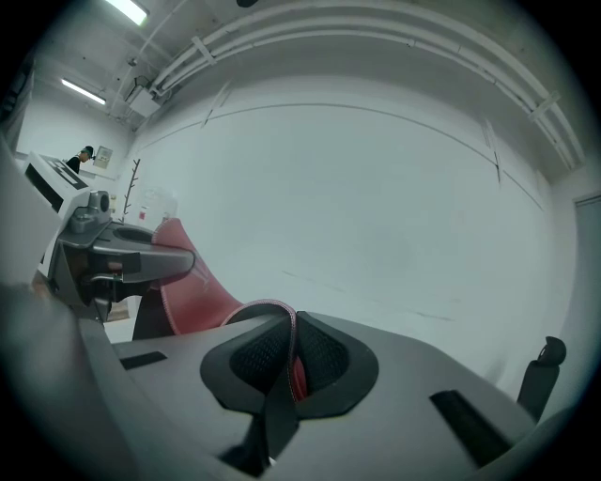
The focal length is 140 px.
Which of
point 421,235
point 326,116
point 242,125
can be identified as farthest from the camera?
point 242,125

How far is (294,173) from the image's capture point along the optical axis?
72.4cm

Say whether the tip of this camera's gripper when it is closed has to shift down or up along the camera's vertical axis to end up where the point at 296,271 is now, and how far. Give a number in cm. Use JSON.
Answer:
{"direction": "down", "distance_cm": 10.2}

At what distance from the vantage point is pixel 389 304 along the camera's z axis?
57.2 centimetres

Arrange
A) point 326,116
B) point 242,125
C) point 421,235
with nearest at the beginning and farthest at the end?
point 421,235 < point 326,116 < point 242,125

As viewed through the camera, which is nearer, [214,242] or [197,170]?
[214,242]

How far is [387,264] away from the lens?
1.940ft

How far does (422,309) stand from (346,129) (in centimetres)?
104.0

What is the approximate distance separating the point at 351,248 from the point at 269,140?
2.663ft

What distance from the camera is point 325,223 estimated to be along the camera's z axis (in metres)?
0.67

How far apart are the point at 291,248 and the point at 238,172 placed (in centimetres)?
59.9

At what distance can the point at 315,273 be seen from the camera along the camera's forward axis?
666 mm

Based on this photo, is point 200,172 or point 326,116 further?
point 200,172

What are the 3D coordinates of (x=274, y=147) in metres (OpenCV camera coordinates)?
(-0.153, -0.570, 0.764)

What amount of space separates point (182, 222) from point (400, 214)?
1.44 m

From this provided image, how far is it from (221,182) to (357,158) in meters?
0.85

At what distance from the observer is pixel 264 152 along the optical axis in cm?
77.9

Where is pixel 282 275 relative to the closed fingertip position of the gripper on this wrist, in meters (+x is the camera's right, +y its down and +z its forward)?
(-0.083, 0.125, 0.597)

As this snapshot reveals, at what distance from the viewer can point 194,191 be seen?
0.91 metres

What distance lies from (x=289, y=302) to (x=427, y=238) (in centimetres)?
75.6

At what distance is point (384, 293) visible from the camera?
0.58 meters

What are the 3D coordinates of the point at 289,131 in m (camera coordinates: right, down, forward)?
(-0.062, -0.669, 0.747)

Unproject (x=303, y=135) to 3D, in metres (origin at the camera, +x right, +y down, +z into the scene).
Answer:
(0.023, -0.618, 0.724)

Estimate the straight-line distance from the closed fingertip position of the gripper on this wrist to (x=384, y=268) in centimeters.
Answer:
63.3

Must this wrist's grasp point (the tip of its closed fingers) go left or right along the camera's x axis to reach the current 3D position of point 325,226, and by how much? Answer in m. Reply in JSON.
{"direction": "right", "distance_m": 0.130}

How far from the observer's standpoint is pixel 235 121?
2.850 ft
